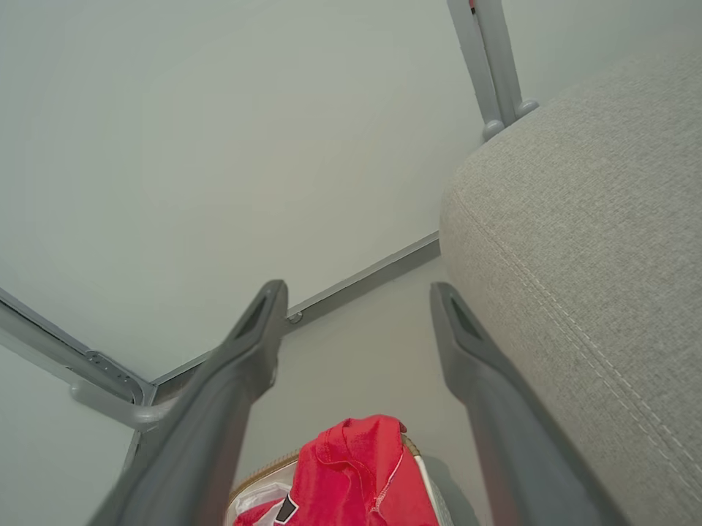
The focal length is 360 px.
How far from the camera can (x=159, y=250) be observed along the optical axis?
0.688 meters

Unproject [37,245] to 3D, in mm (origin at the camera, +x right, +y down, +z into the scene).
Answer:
(-584, -32, 642)

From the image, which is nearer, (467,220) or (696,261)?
(696,261)

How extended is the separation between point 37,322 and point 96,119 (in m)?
0.475

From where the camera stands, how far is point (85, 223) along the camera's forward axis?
0.634 meters

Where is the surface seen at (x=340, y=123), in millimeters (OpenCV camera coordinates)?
(-18, -238, 610)

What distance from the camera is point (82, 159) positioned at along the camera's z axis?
57.2 cm

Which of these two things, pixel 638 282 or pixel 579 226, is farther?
pixel 579 226

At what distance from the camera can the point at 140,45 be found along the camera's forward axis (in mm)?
498

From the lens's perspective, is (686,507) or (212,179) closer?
(686,507)

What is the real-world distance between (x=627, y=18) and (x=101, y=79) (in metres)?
0.843

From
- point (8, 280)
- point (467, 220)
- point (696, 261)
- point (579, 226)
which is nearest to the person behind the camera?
point (696, 261)

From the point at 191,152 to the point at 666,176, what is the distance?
2.015 ft

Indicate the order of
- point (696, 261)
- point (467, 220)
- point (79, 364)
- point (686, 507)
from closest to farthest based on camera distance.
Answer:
point (686, 507) → point (696, 261) → point (467, 220) → point (79, 364)

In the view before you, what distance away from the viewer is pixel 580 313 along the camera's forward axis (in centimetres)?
22.0

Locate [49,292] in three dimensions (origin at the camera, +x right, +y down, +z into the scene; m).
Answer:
(-0.610, 0.060, 0.699)

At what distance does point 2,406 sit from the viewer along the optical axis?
0.562m

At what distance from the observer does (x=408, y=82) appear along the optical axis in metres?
0.590

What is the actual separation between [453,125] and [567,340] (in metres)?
0.514

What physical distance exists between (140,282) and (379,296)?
1.656ft

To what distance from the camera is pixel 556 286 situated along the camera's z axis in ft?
0.789

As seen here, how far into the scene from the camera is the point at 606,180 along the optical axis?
0.252 m

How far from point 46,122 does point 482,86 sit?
70.5cm
